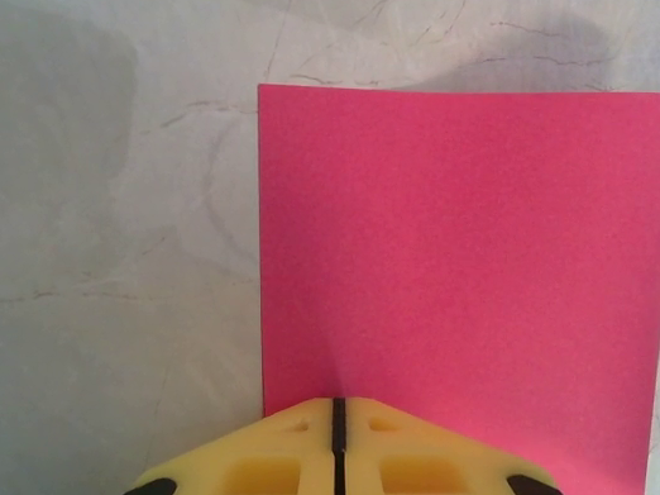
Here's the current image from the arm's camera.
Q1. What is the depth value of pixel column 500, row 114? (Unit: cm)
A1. 9.4 centimeters

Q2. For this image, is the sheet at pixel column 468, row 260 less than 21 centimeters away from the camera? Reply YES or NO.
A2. YES

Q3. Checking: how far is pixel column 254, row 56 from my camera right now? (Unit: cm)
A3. 7.1 centimeters

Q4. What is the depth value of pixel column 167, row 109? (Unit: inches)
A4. 2.6 inches

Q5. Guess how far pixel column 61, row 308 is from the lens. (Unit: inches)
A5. 2.6 inches

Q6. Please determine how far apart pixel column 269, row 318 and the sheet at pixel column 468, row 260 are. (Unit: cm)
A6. 4.1 centimeters

